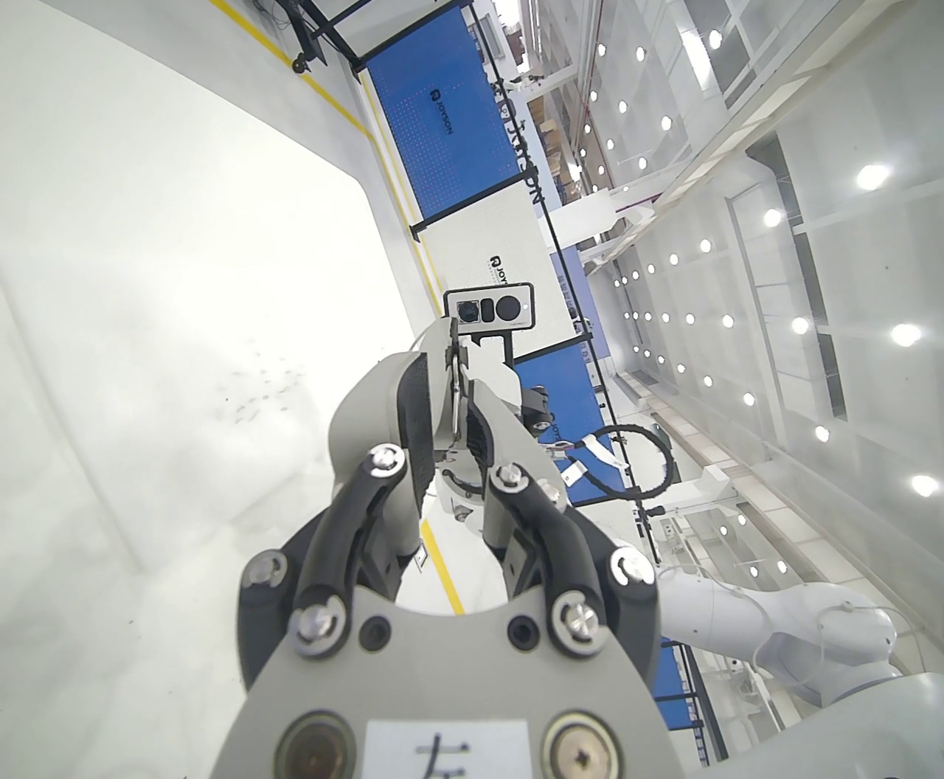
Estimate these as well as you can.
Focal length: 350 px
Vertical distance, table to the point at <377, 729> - 8.9 inches
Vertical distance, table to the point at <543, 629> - 9.8 inches
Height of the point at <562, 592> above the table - 10.0 inches
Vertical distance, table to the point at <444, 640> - 9.2 inches
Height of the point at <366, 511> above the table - 8.6 inches
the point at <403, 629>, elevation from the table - 9.0 inches
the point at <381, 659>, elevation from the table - 8.8 inches
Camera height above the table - 10.3 inches
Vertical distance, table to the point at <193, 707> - 0.0 inches
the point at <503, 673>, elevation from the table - 9.6 inches
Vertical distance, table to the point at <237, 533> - 0.0 inches
